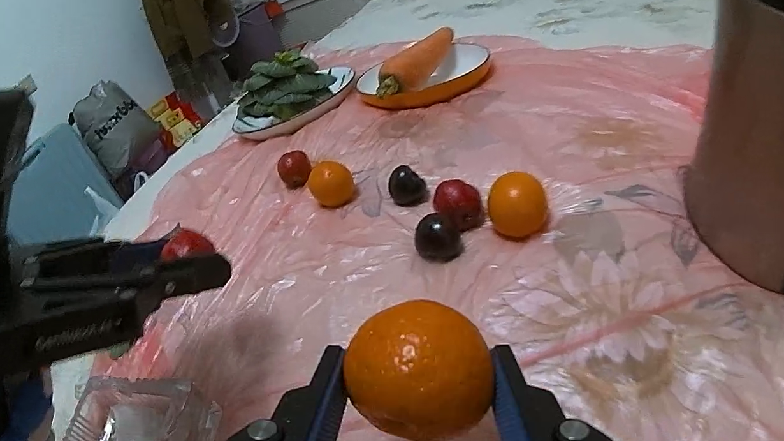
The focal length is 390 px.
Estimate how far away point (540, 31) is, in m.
0.498
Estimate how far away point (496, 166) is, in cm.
28.7
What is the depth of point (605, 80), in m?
0.339
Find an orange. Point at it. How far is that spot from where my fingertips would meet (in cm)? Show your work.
Where the fingertips would meet: pixel (421, 360), depth ≈ 12.9 cm
Orange: pixel (419, 379), depth ≈ 9.4 cm
Ahead = object depth - fingertip depth = 9.4 - 12.9 = -3.5 cm
Right of the fingertips ≈ -0.1 cm
Down from the fingertips ≈ -0.5 cm
Distance = sqrt(ahead^2 + right^2 + down^2) = sqrt((-3.5)^2 + (-0.1)^2 + (-0.5)^2) = 3.5 cm
